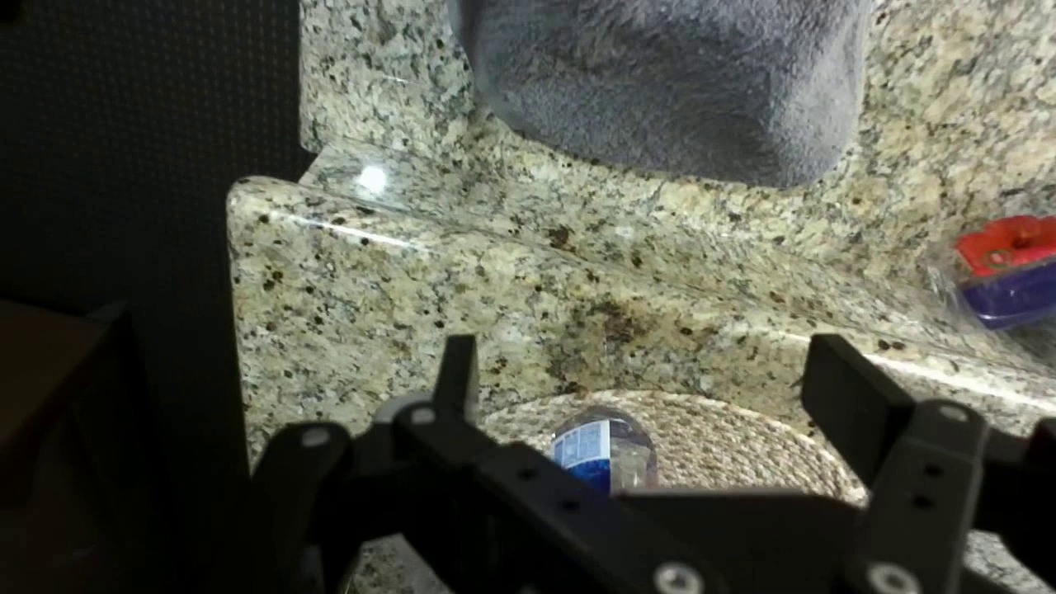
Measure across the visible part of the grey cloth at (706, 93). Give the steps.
Real span ≈ 21.3 cm
Opposite edges: (481, 93), (861, 93)
Span in the image = 861 - 481 = 380 px
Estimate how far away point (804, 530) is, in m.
0.089
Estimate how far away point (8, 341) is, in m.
1.335
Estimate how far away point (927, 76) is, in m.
0.379
